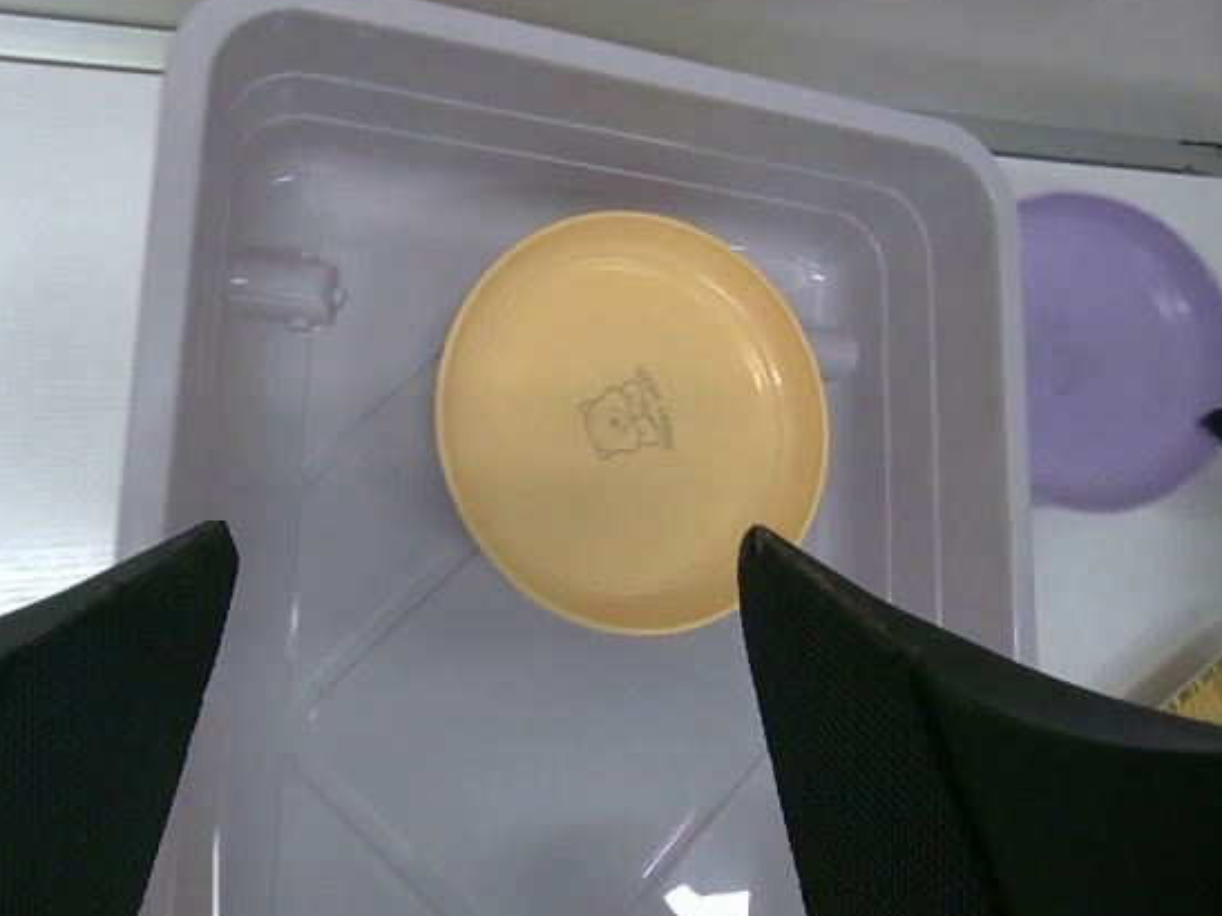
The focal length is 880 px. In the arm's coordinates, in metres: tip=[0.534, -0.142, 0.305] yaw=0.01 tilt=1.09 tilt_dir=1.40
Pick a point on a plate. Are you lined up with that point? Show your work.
Plate: pixel (633, 421)
Where the gripper would land if lowered straight down: (308, 572)
Offset right in the picture ≈ 0.151 m
Offset up in the picture ≈ 0.075 m
Picture right, in the arm's axes = (cos(yaw), sin(yaw)) = (cos(0.01), sin(0.01)) = (1.000, 0.010)
Picture up, in the arm's axes = (-sin(yaw), cos(yaw)) = (-0.010, 1.000)
Move = offset right * picture right + offset up * picture up = 0.151 * (1.000, 0.010) + 0.075 * (-0.010, 1.000) = (0.150, 0.077) m
Goal = tip + move = (0.534, -0.142) + (0.150, 0.077) = (0.684, -0.065) m
Length of the move = sqrt(0.150^2 + 0.077^2) = 0.169 m
Lined up (within 0.02 m)? 0.169 >= 0.02, so no
